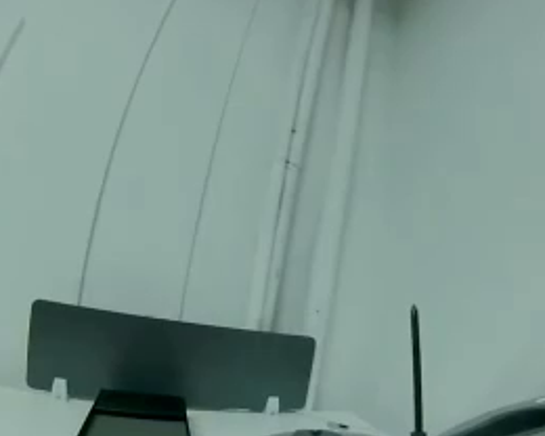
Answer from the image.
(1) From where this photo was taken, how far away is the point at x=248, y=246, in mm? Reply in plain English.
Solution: Approximately 1042 mm.
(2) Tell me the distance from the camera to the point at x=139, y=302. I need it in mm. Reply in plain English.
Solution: The point at x=139, y=302 sits about 903 mm away.
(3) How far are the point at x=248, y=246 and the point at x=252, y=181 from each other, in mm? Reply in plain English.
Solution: Around 222 mm.
